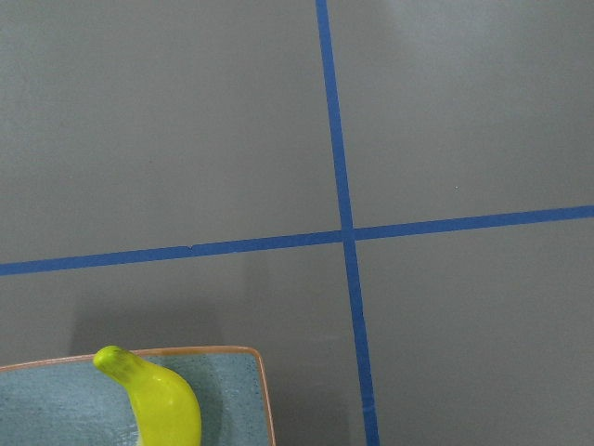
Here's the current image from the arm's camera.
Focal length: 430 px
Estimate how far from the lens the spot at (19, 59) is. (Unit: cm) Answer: Roughly 40.3 cm.
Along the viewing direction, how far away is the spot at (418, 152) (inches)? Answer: Roughly 14.8 in.
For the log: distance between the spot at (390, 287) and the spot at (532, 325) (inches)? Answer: Roughly 4.6 in.
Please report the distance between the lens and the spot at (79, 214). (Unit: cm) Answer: Roughly 37.6 cm.
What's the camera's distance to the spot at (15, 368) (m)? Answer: Roughly 0.294 m.
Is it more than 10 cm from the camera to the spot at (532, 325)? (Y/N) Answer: Y.
